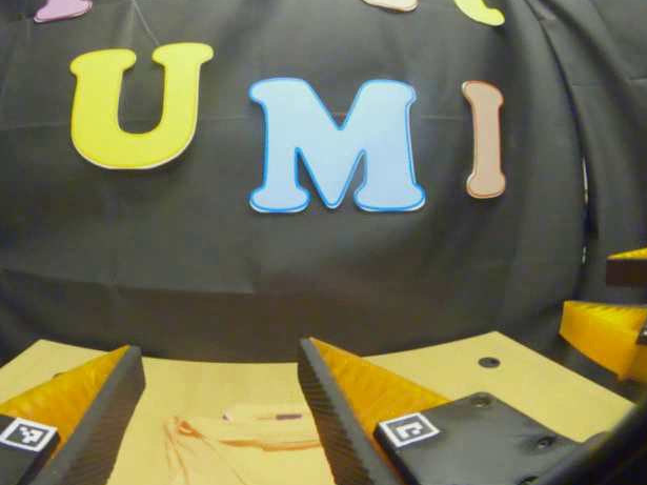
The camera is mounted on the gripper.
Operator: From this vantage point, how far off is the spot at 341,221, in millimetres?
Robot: About 703 mm
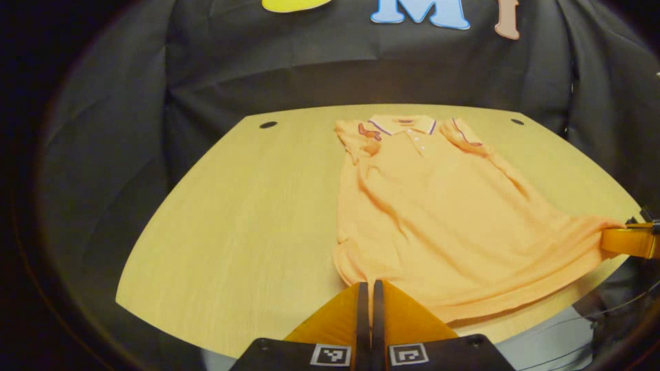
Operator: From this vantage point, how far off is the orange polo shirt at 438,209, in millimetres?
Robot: About 282 mm
